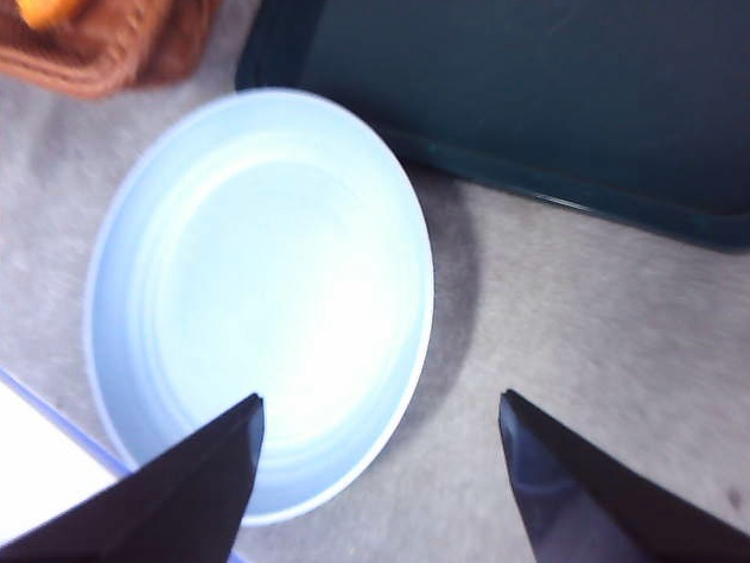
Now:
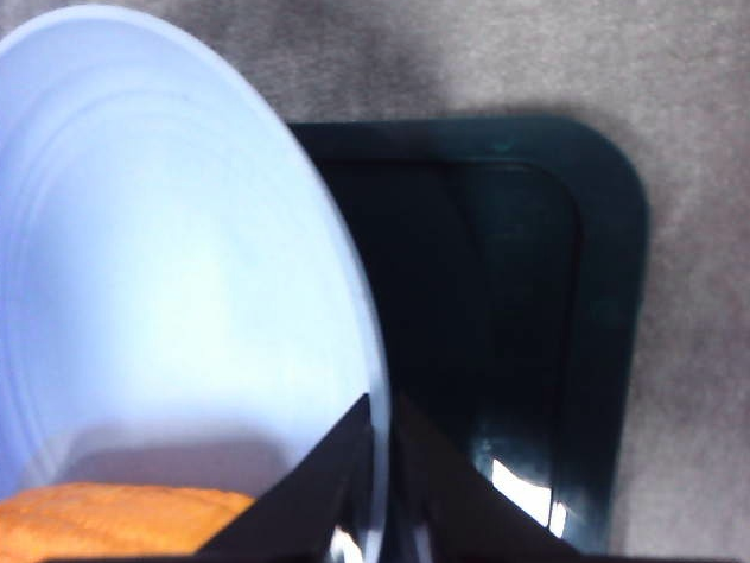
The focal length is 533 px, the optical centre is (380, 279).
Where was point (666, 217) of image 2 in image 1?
out of view
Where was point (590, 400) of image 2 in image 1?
out of view
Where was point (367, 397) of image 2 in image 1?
on the gripper
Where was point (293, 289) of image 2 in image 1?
out of view
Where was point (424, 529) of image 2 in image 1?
on the gripper
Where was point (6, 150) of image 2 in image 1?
out of view
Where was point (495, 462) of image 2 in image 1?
out of view
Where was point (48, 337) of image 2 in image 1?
out of view
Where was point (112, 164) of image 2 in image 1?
out of view
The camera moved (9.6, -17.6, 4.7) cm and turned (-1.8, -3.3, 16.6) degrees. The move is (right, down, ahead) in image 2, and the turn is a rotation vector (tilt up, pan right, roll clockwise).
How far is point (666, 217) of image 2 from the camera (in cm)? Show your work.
In image 1: out of view, so can't triangulate
Depth ≈ 11.4 cm
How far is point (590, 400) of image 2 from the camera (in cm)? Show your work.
In image 1: out of view, so can't triangulate
Depth ≈ 11.6 cm
